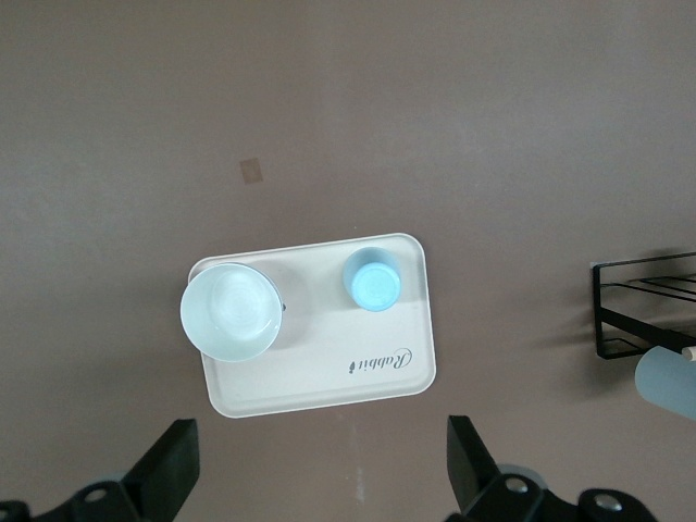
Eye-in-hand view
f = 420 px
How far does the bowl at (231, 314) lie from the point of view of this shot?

21.3 in.

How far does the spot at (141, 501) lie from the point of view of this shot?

4.4 in.

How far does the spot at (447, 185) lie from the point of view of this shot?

21.4 in.

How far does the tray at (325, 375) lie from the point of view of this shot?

22.6 in.

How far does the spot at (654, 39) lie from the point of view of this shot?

20.7 in.

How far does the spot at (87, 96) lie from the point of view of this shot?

20.3 in.

